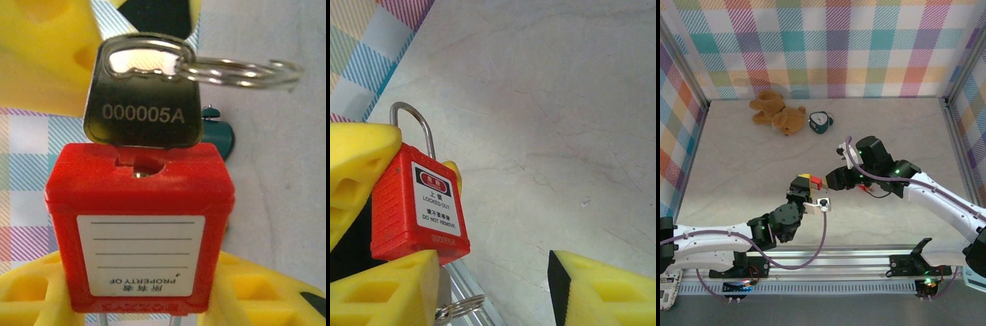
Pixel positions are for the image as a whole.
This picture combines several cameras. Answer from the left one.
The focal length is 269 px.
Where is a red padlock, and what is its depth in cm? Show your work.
Pixel: (141, 203)
Edge pixels: (55, 230), (225, 229)
Span in the image = sqrt((225 - 55)^2 + (230 - 229)^2) = 170 px
Actual span: about 3.7 cm
Depth = focal length * actual span / span in the image = 269 * 3.7 / 170 = 5.9 cm
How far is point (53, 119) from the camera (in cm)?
62.1
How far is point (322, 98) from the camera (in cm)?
26.7
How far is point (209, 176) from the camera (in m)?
0.057
